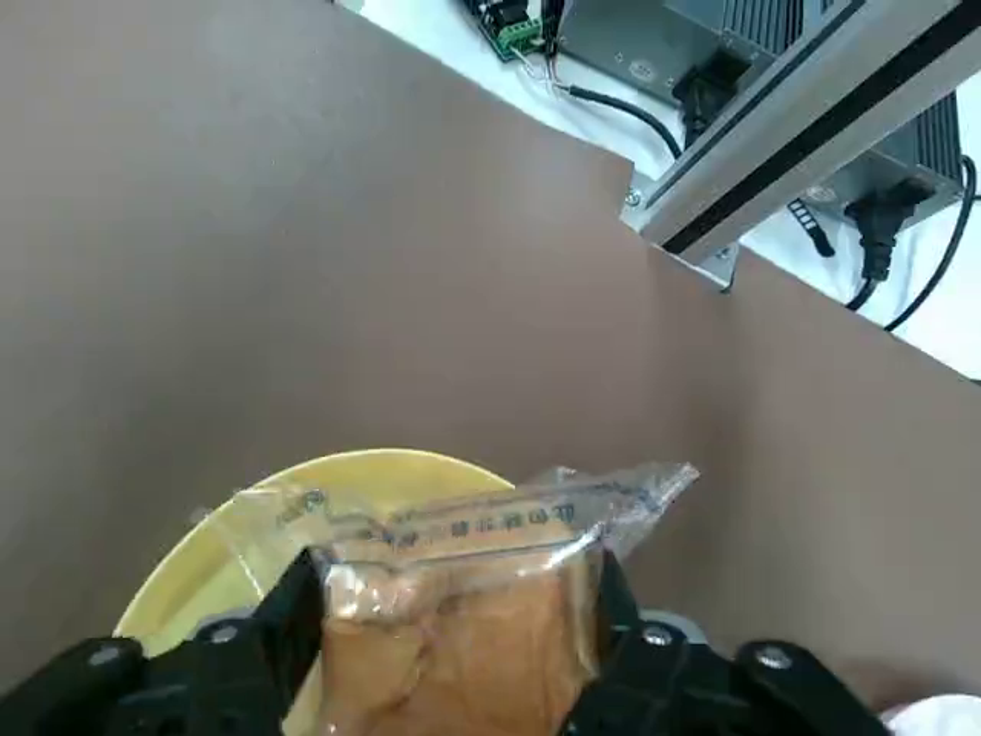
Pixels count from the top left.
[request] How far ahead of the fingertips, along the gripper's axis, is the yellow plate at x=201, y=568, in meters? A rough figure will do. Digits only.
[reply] 0.05
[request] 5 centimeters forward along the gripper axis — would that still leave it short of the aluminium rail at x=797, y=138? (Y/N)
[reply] Y
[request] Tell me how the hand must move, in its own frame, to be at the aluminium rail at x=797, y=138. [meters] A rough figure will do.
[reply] right by 0.13, up by 0.13, forward by 0.10
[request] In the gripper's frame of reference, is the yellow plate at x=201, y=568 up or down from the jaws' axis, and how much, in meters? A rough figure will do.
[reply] down by 0.02
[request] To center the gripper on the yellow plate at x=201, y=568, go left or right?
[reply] left
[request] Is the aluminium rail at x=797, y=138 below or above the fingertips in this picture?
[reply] above
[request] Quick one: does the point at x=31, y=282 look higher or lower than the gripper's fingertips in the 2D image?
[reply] higher
